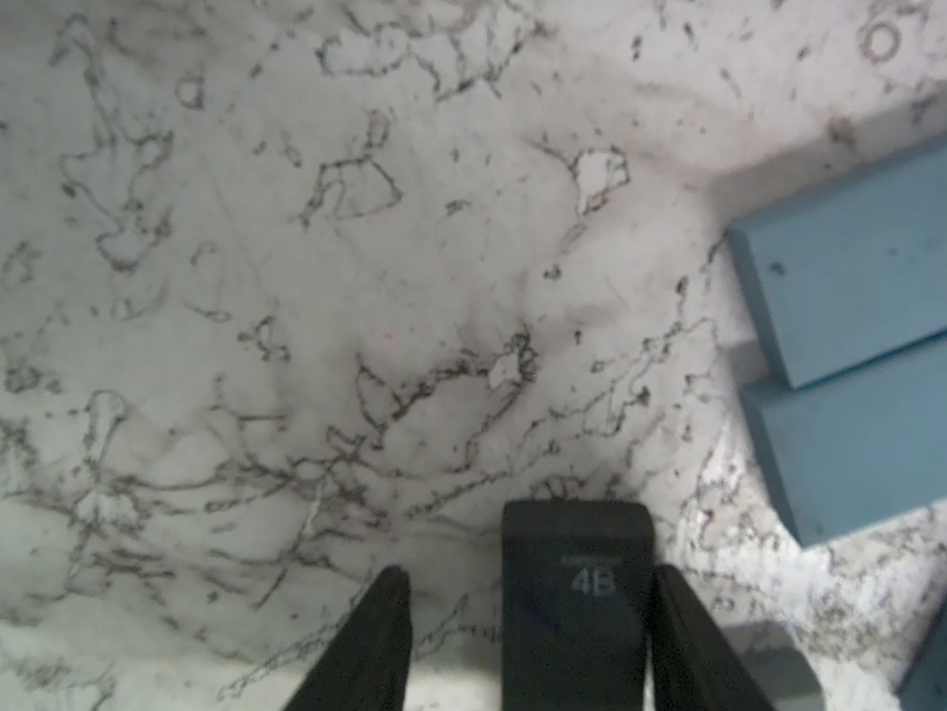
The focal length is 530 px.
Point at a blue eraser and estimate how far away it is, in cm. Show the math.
Location: (943, 233)
Edge pixels: (880, 163), (946, 327)
Apparent size = sqrt((946 - 880)^2 + (327 - 163)^2) = 177 px
Physical size ≈ 2.6 cm
Distance from the camera = focal length * physical size / apparent size = 530 * 2.6 / 177 = 7.8 cm
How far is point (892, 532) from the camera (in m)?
0.093
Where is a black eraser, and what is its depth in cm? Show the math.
Location: (579, 553)
Edge pixels: (502, 628), (646, 628)
Apparent size = 646 - 502 = 144 px
Physical size ≈ 2.3 cm
Distance from the camera = focal length * physical size / apparent size = 530 * 2.3 / 144 = 8.5 cm
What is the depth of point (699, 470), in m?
0.090
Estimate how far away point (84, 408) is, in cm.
9.0
